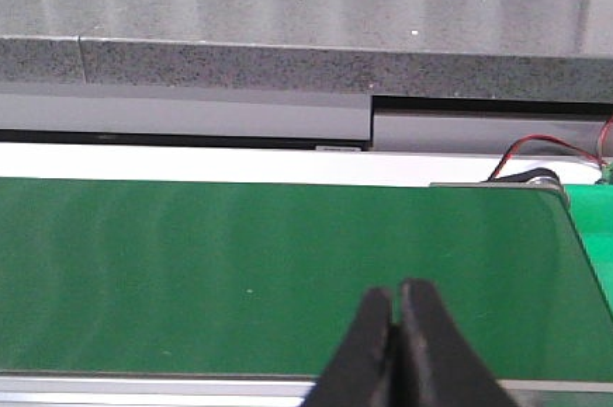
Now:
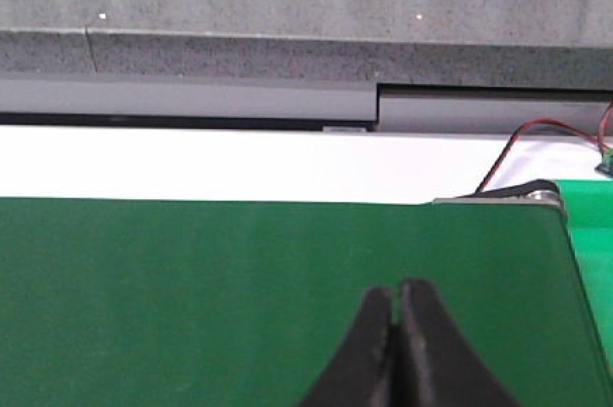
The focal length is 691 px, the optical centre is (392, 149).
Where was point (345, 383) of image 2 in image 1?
on the gripper
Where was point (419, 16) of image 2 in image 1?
[415, 32]
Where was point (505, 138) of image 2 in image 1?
[501, 155]
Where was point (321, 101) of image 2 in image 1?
[314, 116]
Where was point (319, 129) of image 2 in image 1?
[312, 148]
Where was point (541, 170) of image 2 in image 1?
hidden
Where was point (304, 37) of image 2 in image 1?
[299, 46]
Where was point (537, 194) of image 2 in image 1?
[537, 180]
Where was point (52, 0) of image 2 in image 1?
[47, 15]
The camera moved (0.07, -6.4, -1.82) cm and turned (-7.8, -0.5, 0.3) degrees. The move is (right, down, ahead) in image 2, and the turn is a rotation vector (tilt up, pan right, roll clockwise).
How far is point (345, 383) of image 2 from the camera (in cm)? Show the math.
Match in image 1: it moves with the camera, so can't triangulate
Depth: about 8.1 cm
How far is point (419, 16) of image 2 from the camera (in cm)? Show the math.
Match in image 1: (415, 32)
Lens distortion: small
With the camera's turn undone = (415, 32) rotated by (7.8, 0.5, -0.3) degrees = (421, -68)
Parallax in y = -68 - 16 = -84 px
Pixels from centre = -68 - 149 = -217 px
Depth = (focal length * move down - pixels from centre * move ahead) / parallax = (691 * (-6.4) - (-217) * (-1.82)) / (-84) = (-4422.4 - 394.94) / (-84) = -4817.34 / (-84) = 57.3 cm
